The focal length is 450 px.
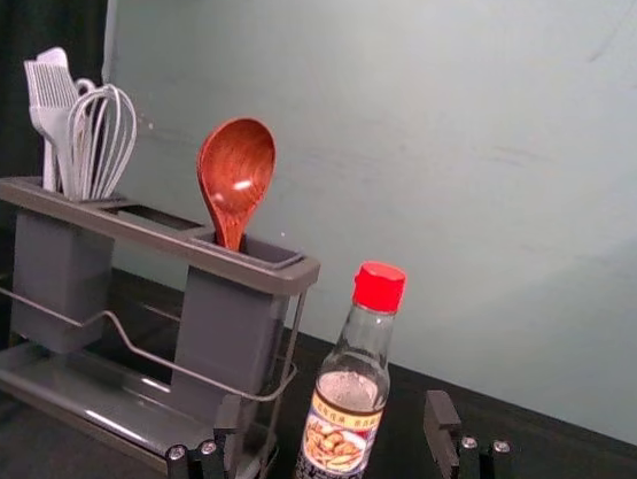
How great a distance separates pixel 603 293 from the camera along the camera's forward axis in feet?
2.450

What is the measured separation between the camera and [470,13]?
28.51 inches

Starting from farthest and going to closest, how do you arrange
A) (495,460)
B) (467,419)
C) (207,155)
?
(467,419)
(207,155)
(495,460)

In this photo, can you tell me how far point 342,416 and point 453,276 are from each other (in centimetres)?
57.6

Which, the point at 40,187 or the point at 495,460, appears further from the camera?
the point at 40,187

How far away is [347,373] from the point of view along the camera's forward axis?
0.272 meters

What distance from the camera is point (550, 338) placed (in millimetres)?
780

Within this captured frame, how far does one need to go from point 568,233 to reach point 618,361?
23.1 cm

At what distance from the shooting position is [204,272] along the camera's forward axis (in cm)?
27.7

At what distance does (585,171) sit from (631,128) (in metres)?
0.086

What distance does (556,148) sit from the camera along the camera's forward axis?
0.728 meters

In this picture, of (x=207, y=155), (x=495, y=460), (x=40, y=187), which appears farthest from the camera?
(x=40, y=187)

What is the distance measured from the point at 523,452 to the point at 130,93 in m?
0.893

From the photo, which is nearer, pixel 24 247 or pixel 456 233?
pixel 24 247

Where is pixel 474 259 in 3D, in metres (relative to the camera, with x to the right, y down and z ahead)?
(0.269, 0.034, 0.788)

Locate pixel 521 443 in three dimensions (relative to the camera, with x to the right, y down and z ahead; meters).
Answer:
(0.198, 0.200, 0.444)

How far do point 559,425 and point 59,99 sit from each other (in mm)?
564

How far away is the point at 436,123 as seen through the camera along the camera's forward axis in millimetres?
766

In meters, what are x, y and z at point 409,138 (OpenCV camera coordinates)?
(0.155, -0.173, 0.781)

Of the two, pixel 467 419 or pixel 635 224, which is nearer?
pixel 467 419

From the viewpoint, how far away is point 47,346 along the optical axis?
0.328m

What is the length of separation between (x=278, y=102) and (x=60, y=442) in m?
0.664

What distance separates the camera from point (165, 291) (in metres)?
0.595
